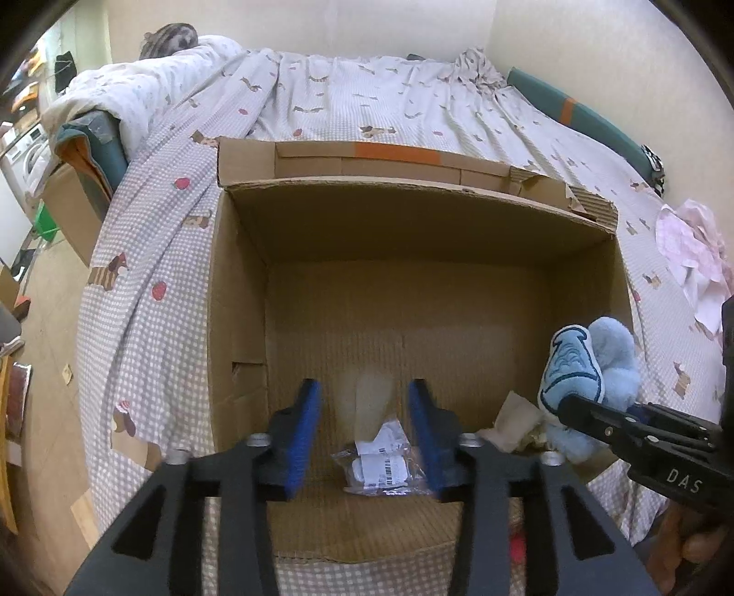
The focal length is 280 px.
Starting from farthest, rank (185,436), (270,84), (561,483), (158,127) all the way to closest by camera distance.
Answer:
(270,84) > (158,127) > (185,436) > (561,483)

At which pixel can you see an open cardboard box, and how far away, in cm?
[239,294], 14.1 cm

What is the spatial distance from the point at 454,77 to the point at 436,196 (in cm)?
138.8

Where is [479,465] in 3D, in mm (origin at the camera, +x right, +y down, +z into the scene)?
(31, 42, 64)

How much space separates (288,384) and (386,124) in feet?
1.756

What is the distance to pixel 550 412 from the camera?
14.1cm

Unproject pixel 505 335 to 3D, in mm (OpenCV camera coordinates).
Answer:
(130, 21, 235)

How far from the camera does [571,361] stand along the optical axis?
0.138m

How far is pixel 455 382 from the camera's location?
21.9 centimetres

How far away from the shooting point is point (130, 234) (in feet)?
0.861

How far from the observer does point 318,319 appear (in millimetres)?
214

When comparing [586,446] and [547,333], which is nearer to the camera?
[586,446]

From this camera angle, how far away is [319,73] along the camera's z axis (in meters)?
0.663

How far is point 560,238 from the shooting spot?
176 millimetres

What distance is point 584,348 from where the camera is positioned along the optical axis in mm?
137

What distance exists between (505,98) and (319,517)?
4.744 ft

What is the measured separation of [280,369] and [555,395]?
0.191m

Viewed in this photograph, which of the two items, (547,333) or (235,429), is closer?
(235,429)

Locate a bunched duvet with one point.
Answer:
[138, 92]

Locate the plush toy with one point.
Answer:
[597,362]
